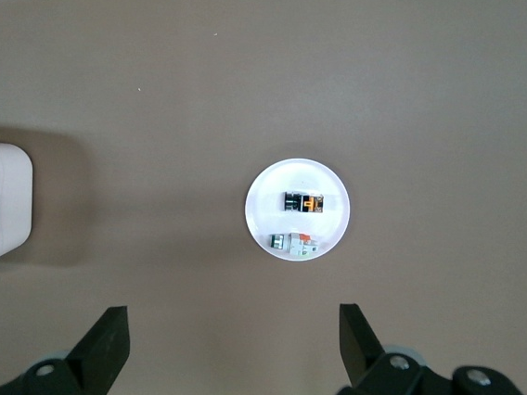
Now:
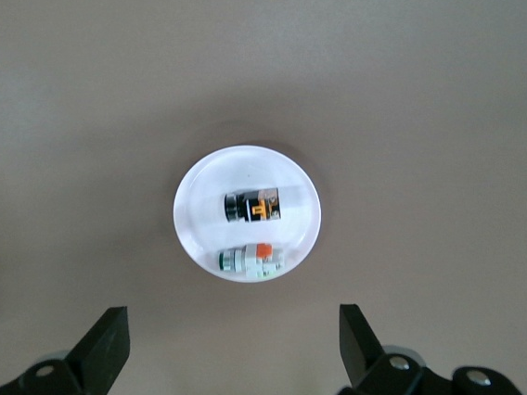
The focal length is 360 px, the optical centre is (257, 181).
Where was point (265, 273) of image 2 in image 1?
[304, 253]
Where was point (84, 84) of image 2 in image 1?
[206, 102]
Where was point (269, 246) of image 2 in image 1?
[308, 236]
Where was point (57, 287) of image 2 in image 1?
[142, 245]
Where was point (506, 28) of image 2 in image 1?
[482, 114]
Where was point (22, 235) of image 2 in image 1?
[129, 199]
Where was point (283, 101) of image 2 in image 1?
[335, 136]
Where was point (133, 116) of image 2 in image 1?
[233, 128]
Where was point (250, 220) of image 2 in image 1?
[301, 210]
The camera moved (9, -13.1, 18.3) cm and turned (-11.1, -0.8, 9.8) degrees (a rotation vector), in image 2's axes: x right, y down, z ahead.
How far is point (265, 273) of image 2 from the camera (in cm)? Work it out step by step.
In image 1: (304, 253)
Lens distortion: small
Without the rotation = (304, 253) rotated by (11.1, 0.8, -9.8) degrees = (314, 173)
Parallax in y = 173 − 273 = -100 px
Pixels from centre = 173 − 181 = -8 px
Depth = (focal length × move down − pixels from centre × move ahead) ÷ parallax = (360 × (-13.1) − (-8) × 18.3) ÷ (-100) = (-4716 − (-146.4)) ÷ (-100) = -4569.6 ÷ (-100) = 45.7 cm
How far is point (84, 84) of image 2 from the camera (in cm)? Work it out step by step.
In image 1: (206, 102)
Lens distortion: small
Without the rotation = (206, 102) rotated by (11.1, 0.8, -9.8) degrees = (188, 36)
Parallax in x = 188 − 84 = 104 px
Pixels from centre = 188 − 257 = -69 px
Depth = (focal length × move right − pixels from centre × move ahead) ÷ parallax = (360 × 9 − (-69) × 18.3) ÷ 104 = (3240 − (-1262.7)) ÷ 104 = 4502.7 ÷ 104 = 43.3 cm
